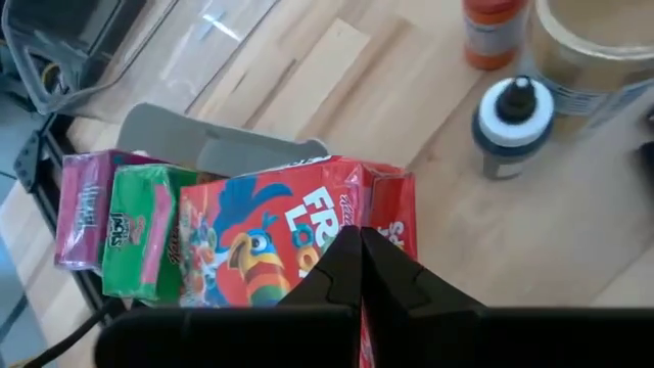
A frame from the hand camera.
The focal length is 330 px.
the pink box located at x=88, y=199 distance to camera:
8 in
depth of the green box located at x=143, y=235:
7 in
the point at x=577, y=135 distance from viewpoint:
8 in
the point at x=510, y=302 distance to camera:
8 in
